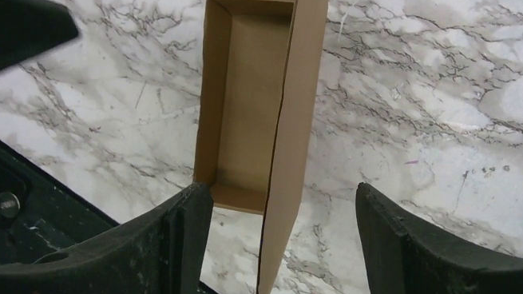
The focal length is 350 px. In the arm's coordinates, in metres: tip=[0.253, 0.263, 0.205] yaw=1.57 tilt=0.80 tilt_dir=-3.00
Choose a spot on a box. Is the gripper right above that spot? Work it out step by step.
Box: at (265, 30)
Spot straight below the gripper: (319, 147)
Offset right in the image ≈ -0.049 m
Offset up in the image ≈ 0.112 m
Image right, in the arm's axes = (cos(yaw), sin(yaw)) = (cos(1.57), sin(1.57)) = (0.001, 1.000)
Image up, in the arm's axes = (-sin(yaw), cos(yaw)) = (-1.000, 0.001)
Move = offset right · image right + offset up · image up = -0.049 · (0.001, 1.000) + 0.112 · (-1.000, 0.001) = (-0.112, -0.049) m
Target = tip + move = (0.253, 0.263) + (-0.112, -0.049) = (0.141, 0.214) m
Distance to move = √((-0.112)² + (-0.049)²) = 0.122 m
Lined up (within 0.02 m)? 0.122 ≥ 0.02, so no
